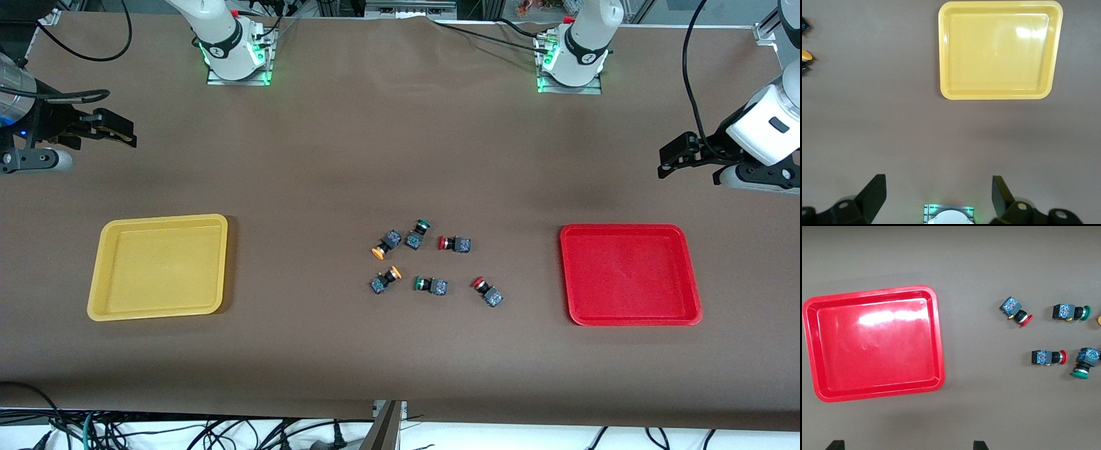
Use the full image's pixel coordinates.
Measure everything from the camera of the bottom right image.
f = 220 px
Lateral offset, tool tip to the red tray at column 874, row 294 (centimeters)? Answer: 10.8cm left
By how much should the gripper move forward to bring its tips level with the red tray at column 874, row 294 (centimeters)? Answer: 37.8cm
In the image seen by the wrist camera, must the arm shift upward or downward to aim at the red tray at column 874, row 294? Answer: Up
